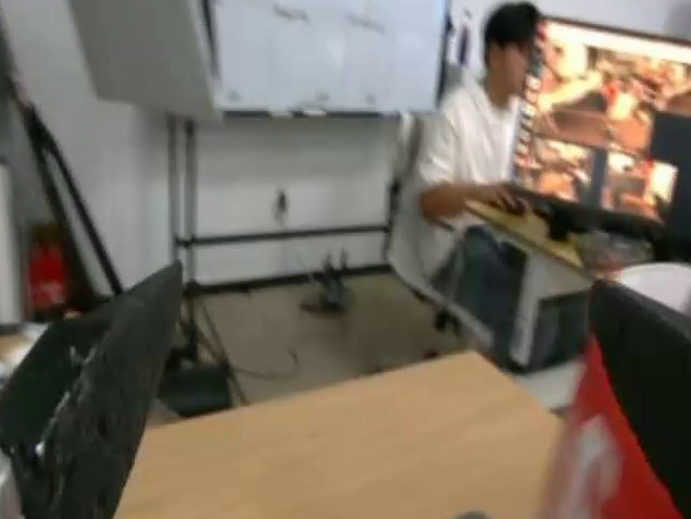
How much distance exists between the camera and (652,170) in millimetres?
1376

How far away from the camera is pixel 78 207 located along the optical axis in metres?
2.21

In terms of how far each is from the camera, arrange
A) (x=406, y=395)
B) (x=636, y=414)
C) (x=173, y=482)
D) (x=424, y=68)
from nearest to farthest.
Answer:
(x=636, y=414)
(x=173, y=482)
(x=406, y=395)
(x=424, y=68)

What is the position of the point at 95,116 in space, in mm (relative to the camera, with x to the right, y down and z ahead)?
(-1226, -524, 2593)

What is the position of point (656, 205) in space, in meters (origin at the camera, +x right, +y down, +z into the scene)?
(0.811, -0.106, 1.371)

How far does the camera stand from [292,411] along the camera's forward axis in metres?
0.74

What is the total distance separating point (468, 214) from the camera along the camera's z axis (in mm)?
1961

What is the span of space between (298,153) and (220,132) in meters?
0.49

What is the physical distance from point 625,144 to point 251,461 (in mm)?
1208

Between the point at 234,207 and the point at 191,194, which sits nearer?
the point at 191,194

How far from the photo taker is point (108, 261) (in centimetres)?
220.9

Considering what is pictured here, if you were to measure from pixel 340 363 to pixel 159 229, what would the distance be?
1.14 meters

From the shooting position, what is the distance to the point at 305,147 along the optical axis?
10.447 feet

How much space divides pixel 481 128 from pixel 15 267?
1671 mm

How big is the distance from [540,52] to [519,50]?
0.65 meters

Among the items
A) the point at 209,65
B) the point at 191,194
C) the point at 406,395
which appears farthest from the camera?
the point at 191,194

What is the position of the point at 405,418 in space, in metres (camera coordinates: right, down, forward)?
(0.089, 0.174, 0.767)

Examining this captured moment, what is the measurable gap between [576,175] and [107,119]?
2.19 meters

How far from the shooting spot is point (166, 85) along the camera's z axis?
162.2cm

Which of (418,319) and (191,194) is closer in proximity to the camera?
(191,194)

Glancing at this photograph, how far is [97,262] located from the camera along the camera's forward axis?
2.70 meters

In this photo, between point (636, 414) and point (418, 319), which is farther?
point (418, 319)

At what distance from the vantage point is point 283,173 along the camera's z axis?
3.15m
